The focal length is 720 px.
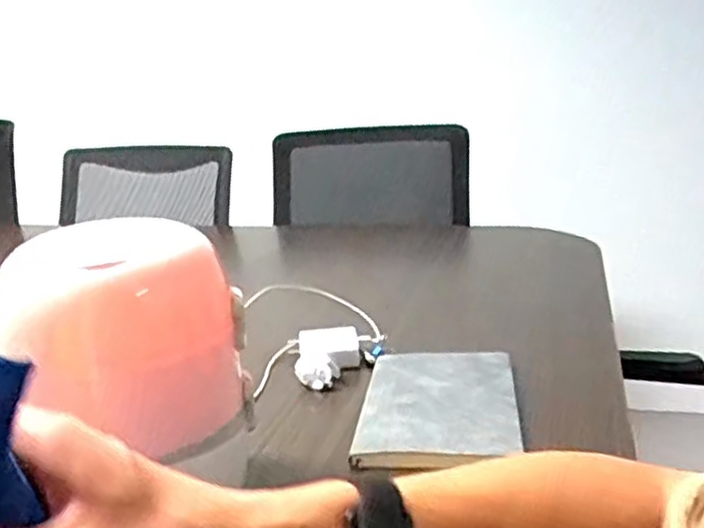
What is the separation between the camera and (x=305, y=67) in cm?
149.1

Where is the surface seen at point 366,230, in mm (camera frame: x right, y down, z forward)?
(28, -65, 1416)

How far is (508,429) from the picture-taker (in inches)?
24.45

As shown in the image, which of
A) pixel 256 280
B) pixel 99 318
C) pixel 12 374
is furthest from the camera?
pixel 256 280

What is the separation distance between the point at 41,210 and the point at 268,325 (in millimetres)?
953

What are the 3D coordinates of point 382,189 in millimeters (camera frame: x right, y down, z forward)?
(70, -171, 1663)

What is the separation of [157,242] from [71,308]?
79 mm

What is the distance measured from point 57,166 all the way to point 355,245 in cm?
83.5

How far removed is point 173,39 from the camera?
1.581 metres

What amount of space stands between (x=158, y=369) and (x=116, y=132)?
1.494 m

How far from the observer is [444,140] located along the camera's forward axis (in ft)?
5.210

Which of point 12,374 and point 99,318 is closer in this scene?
point 12,374

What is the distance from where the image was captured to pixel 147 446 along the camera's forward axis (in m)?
0.503

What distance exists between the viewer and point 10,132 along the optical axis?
1.768 meters

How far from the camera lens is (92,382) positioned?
0.489m

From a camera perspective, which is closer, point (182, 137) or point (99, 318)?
point (99, 318)

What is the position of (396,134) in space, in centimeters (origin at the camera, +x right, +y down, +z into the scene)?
(10.0, -29.3, 163.5)

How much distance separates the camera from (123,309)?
1.616 feet

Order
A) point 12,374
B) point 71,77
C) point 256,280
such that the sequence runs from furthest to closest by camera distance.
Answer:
point 71,77 → point 256,280 → point 12,374

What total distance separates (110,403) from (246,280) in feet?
3.756

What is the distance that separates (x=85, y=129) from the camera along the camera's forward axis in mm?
1825

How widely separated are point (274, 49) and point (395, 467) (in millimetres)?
1076

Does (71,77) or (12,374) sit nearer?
(12,374)
